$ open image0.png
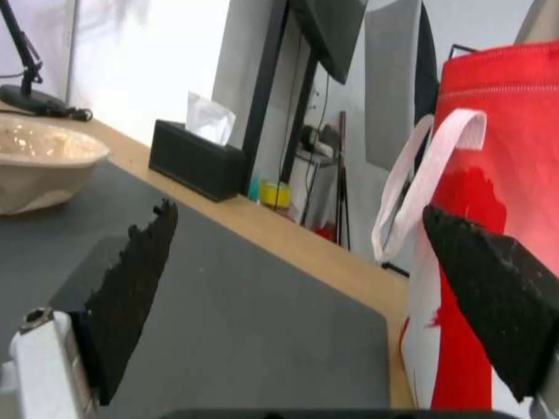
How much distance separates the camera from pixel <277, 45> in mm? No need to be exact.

~923 millimeters

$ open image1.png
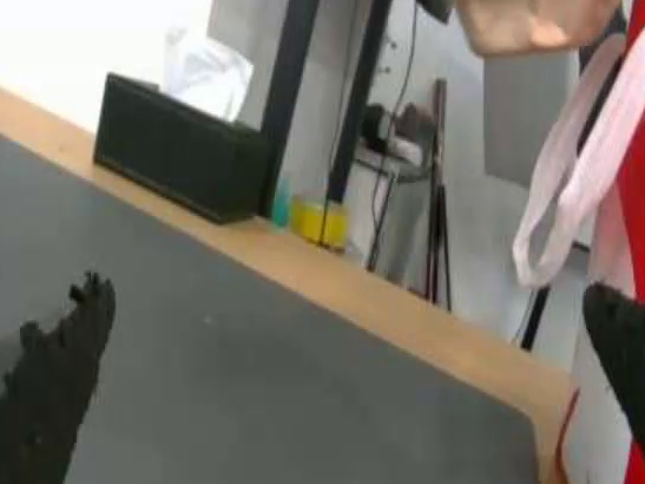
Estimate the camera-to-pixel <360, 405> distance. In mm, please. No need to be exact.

~440 millimeters

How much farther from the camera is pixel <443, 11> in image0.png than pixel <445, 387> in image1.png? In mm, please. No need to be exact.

1933 millimeters

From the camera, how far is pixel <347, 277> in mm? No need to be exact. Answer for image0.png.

~600 millimeters

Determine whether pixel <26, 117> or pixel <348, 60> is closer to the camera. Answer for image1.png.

pixel <26, 117>

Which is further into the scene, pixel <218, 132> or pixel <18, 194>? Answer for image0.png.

pixel <218, 132>

